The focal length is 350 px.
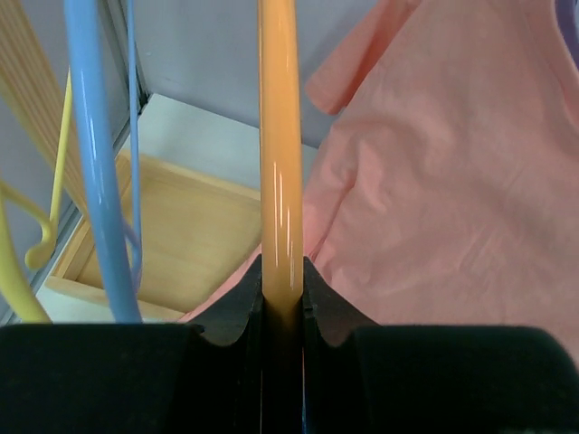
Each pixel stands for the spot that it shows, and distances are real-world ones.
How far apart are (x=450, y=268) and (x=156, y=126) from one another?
0.575 metres

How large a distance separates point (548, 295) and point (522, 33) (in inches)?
7.35

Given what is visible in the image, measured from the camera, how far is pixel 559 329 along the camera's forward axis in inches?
9.73

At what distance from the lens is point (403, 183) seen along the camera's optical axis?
38.3 cm

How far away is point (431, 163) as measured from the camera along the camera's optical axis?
1.109 feet

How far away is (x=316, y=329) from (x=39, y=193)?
58.6 centimetres

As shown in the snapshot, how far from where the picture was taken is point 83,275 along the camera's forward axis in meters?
0.529

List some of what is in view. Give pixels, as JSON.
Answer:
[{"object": "orange hanger", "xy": [279, 136]}]

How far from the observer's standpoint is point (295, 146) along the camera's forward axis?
100 mm

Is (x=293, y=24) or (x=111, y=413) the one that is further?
(x=293, y=24)

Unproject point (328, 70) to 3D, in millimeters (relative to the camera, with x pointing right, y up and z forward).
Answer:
(48, 187, 440)

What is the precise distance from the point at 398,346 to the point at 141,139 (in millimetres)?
699

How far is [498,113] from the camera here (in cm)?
27.0

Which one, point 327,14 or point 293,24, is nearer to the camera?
point 293,24

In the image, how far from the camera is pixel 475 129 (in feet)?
0.953

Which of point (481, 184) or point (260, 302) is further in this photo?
point (481, 184)

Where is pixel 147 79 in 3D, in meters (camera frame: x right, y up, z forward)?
(-0.279, 0.275, 0.679)

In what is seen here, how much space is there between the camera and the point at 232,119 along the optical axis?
2.357ft
